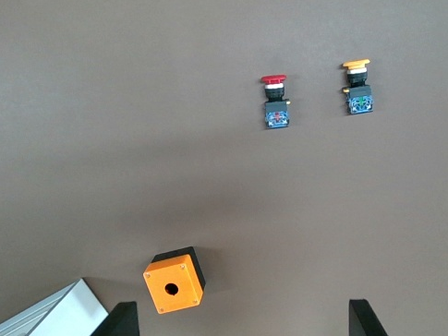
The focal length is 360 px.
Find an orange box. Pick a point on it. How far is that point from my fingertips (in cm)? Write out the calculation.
Where the fingertips would meet: pixel (243, 306), depth ≈ 16.4 cm
Orange box: pixel (174, 276), depth ≈ 56.6 cm
Forward = object depth − fingertip depth = 56.6 − 16.4 = 40.2 cm
Right of the fingertips ≈ -13.7 cm
Down from the fingertips ≈ 9.9 cm
Total distance = √(forward² + right² + down²) = √(40.2² + (-13.7)² + 9.9²) = 43.6 cm
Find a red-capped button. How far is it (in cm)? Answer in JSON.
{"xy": [270, 78], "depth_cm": 52.3}
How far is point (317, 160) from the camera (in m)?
0.58
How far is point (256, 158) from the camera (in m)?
0.58
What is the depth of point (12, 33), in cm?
53.5
